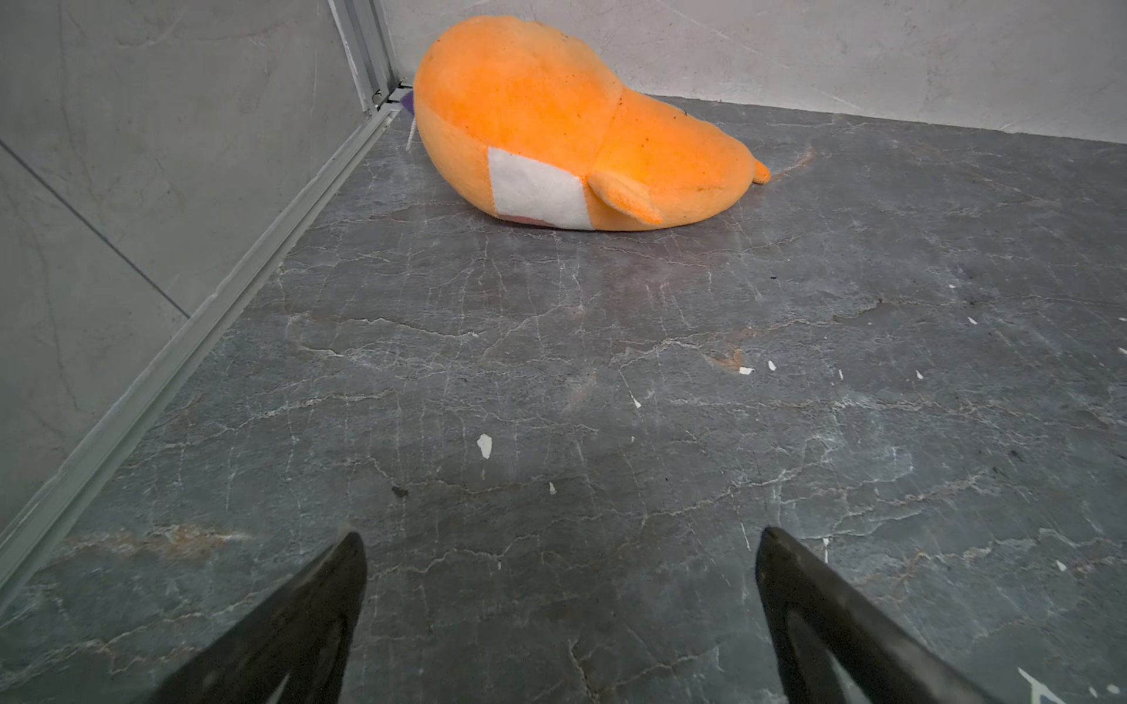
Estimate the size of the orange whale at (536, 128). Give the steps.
True size ≈ 16.3 cm
Edges: (423, 56), (686, 224)
Size in pixels = √((686 - 423)² + (224 - 56)²) = 312 px
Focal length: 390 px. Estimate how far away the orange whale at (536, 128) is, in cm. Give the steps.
Distance from the camera = focal length · true size / size in pixels = 390 · 16.3 / 312 = 20.4 cm
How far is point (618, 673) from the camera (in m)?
0.13
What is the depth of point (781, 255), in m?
0.24
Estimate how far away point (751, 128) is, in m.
0.33
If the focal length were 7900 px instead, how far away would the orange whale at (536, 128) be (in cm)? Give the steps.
Distance from the camera = focal length · true size / size in pixels = 7900 · 16.3 / 312 = 412.7 cm
